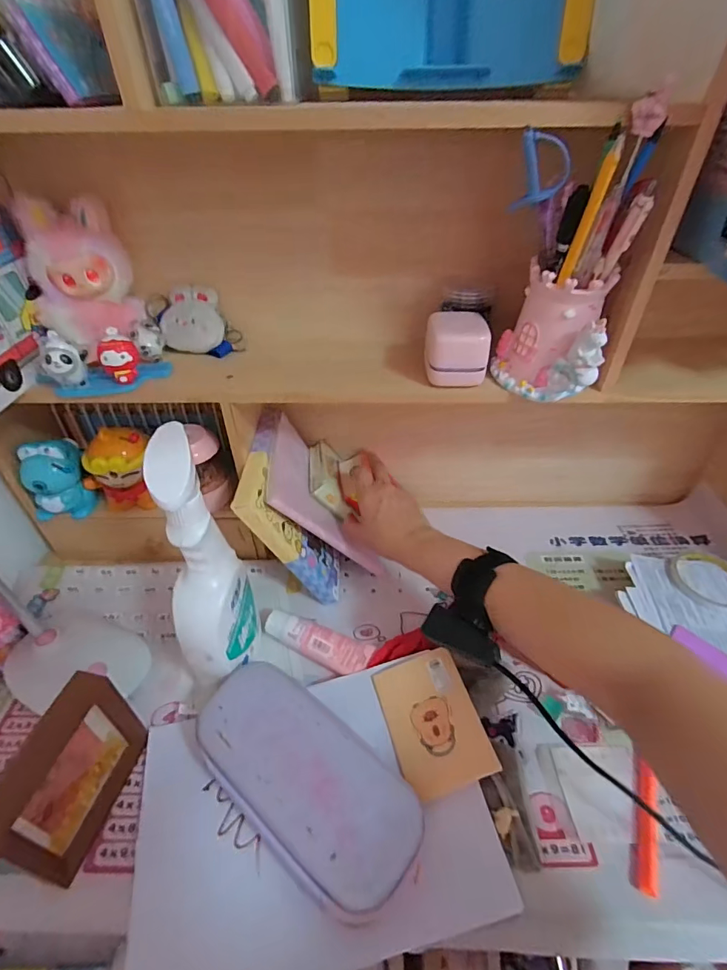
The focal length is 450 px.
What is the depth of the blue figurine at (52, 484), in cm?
55.9
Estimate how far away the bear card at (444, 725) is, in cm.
43.4
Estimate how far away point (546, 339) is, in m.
0.38
